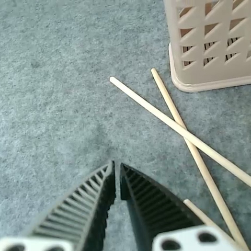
Q1. How much extra distance from the camera does the spot at (111, 28) have compared with the basket at (233, 47)?
A1. about 10.9 cm

Q2. Is the spot at (188, 102) nearer to the point the photo was taken from than the spot at (131, 240)? Return a boolean.
A2. false

Q3. What distance separates the spot at (237, 211) from the camera?
A3. about 15.0 cm

